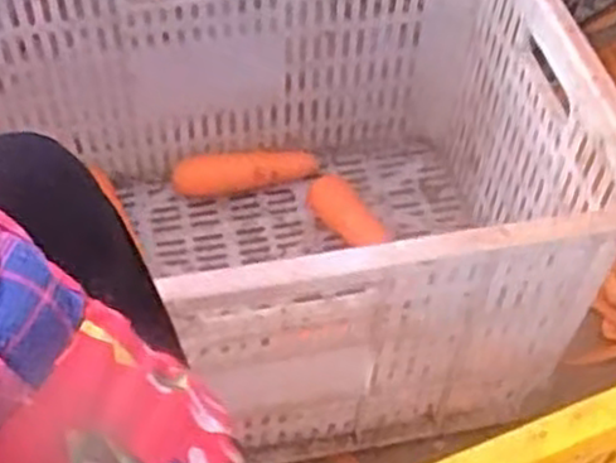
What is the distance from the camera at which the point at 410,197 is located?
0.947 m

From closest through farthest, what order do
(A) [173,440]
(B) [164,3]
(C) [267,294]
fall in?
1. (A) [173,440]
2. (C) [267,294]
3. (B) [164,3]

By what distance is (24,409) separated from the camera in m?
0.264

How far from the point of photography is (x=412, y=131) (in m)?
0.984

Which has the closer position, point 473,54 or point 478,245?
point 478,245

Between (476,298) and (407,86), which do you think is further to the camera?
(407,86)

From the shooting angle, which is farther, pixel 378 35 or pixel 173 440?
pixel 378 35

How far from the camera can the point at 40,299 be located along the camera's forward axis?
27.8 cm

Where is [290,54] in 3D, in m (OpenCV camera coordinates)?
(-0.017, -0.168, 0.872)

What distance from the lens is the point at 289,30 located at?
0.845 m

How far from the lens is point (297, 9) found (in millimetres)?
820

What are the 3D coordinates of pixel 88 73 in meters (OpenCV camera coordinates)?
(-0.199, -0.143, 0.825)

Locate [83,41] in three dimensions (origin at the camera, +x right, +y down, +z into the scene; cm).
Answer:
(-19.9, -16.9, 80.3)

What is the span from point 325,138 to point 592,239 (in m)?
0.418

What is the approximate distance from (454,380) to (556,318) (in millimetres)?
96

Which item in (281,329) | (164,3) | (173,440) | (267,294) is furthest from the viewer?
(164,3)

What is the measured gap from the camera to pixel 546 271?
63.0 centimetres

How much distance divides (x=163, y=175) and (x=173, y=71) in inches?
5.03

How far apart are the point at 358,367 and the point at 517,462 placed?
0.703 feet

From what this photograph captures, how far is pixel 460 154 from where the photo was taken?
0.926m

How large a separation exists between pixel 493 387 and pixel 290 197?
0.959 ft

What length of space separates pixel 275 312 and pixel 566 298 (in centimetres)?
21.9

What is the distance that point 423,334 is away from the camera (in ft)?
2.189
